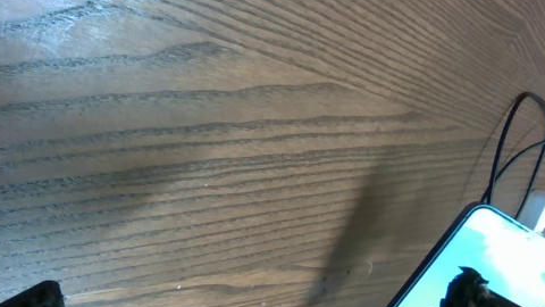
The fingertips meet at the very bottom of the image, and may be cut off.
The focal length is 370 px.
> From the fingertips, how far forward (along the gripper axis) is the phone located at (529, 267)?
About 10.1cm
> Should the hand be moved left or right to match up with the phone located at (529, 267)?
Right
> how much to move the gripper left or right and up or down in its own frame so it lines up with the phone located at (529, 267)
Right: 17.0cm, down: 7.6cm
